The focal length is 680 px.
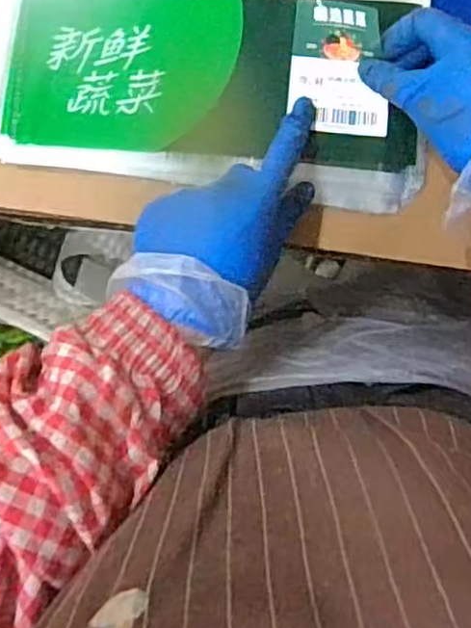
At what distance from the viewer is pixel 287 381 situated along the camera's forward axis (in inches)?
14.86

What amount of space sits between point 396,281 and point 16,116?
0.285 meters

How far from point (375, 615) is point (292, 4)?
11.97 inches

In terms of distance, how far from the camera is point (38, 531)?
0.305 metres

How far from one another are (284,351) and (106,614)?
19.4cm

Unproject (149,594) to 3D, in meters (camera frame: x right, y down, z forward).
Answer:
(-0.023, 0.076, 0.229)

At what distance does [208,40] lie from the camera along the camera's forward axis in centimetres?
38.2

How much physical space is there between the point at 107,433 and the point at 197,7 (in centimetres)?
23.7

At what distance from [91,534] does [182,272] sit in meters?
0.111

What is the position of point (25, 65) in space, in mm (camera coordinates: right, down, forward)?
(-125, -149, 393)

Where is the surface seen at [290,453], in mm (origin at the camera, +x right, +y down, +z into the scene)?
(22, 48, 277)

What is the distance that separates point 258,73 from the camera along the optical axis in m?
0.382

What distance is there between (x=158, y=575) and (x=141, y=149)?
0.786 feet

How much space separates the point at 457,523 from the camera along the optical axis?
21.8 centimetres

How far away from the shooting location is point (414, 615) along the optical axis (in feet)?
0.656

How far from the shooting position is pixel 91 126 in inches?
15.60

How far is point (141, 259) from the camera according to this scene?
0.344 m

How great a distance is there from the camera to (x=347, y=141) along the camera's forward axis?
380 millimetres
